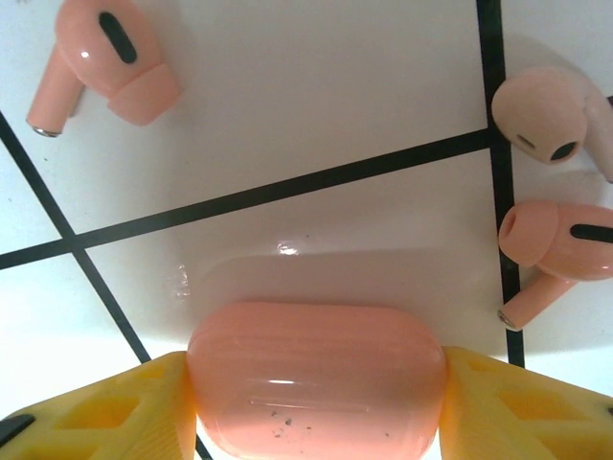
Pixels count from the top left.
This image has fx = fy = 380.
real distance the spot at pixel (x=404, y=372) to the spot at pixel (x=115, y=46): 3 in
lens-to-spot at pixel (x=181, y=110) distance: 3 in
3D dist the spot at pixel (x=70, y=206) to the spot at pixel (x=508, y=116): 4 in
the spot at pixel (x=404, y=372) camera range: 3 in
viewer distance to the spot at pixel (x=70, y=206): 3 in
the spot at pixel (x=295, y=174) distance from lens: 3 in
range the spot at pixel (x=295, y=174) to the spot at pixel (x=181, y=110): 1 in
